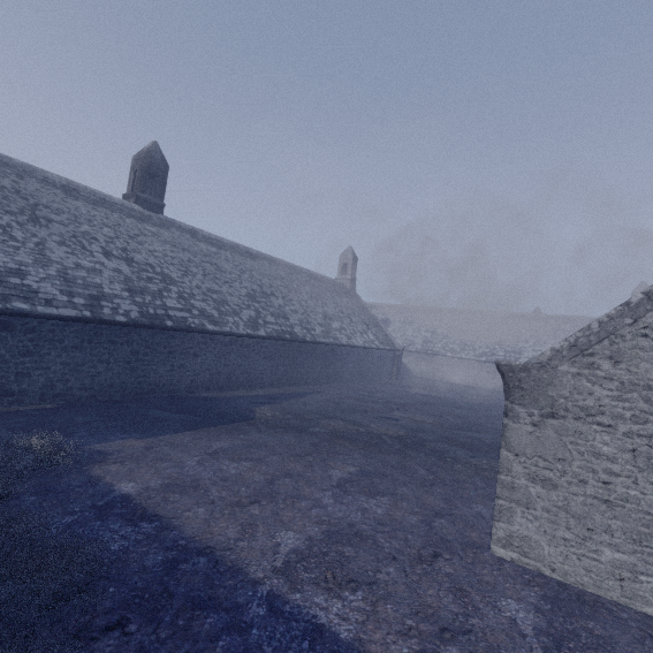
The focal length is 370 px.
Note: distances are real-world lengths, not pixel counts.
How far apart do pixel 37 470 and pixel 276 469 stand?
16.0 feet

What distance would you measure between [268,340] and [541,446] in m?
15.6

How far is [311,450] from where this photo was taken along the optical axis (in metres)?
10.8

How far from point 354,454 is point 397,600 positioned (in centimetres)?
597

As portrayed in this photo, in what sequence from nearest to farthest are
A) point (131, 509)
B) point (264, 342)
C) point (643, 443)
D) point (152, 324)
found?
1. point (643, 443)
2. point (131, 509)
3. point (152, 324)
4. point (264, 342)

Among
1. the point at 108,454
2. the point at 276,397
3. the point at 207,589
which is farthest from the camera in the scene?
the point at 276,397

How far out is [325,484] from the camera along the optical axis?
28.1 feet

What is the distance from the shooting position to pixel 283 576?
17.1 feet

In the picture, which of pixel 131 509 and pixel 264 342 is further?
pixel 264 342

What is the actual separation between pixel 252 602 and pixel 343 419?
1095 centimetres

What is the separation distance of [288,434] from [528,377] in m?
7.77

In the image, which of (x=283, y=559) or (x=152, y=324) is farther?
(x=152, y=324)

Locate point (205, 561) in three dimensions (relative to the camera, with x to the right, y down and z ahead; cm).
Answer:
(-171, 329, 525)

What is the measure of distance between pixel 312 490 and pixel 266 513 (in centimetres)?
152

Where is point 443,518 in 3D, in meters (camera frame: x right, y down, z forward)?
(2.35, 3.87, 7.72)

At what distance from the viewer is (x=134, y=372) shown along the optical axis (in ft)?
45.8

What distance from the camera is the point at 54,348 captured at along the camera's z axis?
11614 millimetres

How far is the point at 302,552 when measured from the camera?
5830mm

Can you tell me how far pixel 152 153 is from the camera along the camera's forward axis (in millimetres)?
20272

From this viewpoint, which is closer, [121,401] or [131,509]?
[131,509]

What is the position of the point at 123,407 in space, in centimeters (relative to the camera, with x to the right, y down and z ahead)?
(-702, 277, 1259)

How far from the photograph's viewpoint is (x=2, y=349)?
10.5 m

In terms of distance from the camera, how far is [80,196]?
16.9 m
